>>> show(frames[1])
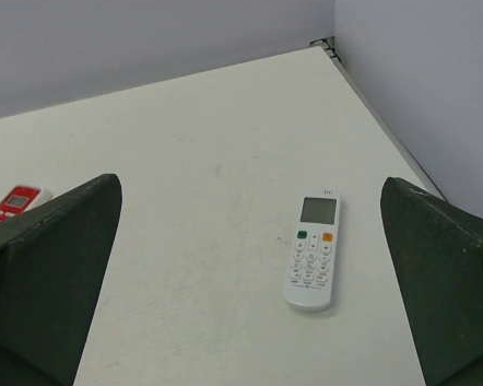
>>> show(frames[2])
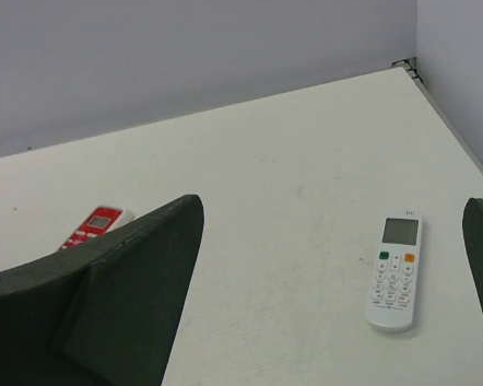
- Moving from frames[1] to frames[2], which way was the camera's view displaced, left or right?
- left
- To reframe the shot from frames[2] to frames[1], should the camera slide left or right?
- right
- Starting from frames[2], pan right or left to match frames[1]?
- right
